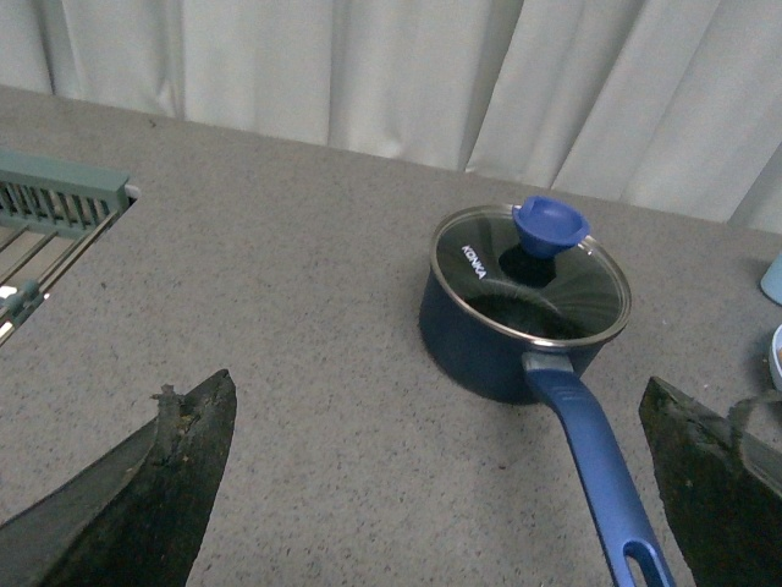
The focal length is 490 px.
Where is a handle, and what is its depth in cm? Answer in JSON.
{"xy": [599, 471], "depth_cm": 25.6}
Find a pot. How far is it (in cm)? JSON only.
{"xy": [519, 325], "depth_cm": 34.6}
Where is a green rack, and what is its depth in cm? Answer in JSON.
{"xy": [56, 202], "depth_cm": 56.5}
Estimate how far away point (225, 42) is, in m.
0.601
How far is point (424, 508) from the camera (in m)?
0.329
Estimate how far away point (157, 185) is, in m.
0.557
